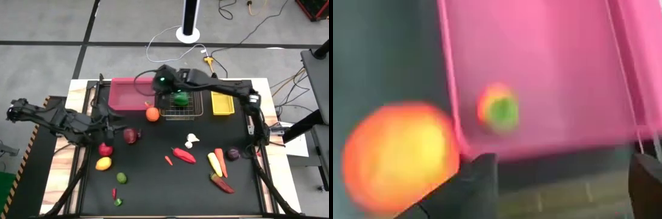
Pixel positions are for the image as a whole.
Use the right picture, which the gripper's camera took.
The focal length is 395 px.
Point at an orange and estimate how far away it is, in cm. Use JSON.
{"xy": [399, 155], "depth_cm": 23.8}
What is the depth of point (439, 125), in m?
0.26
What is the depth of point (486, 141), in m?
0.32
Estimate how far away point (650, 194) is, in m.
0.09
